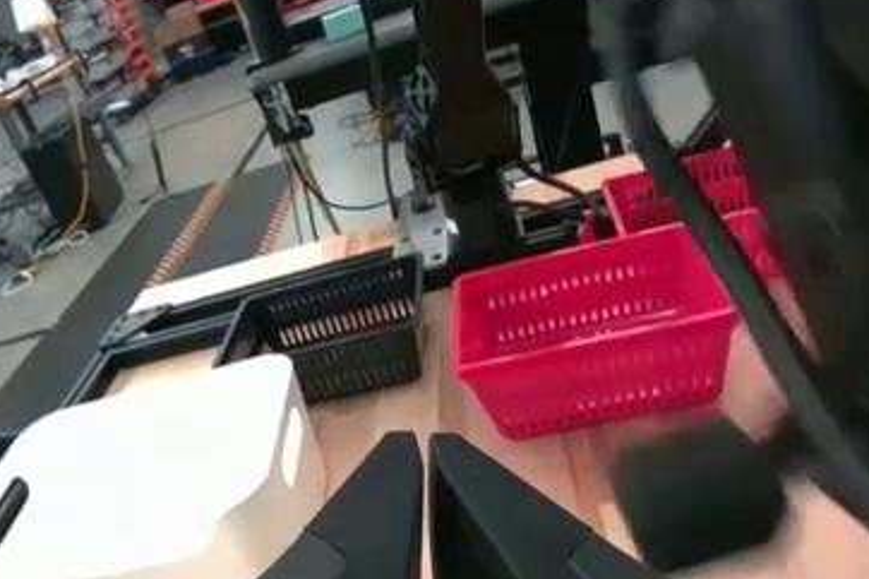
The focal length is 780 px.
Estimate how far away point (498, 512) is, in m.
0.079
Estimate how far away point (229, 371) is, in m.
0.515
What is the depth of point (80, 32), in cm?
475.6
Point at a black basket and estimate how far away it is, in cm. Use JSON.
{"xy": [370, 354], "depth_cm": 53.7}
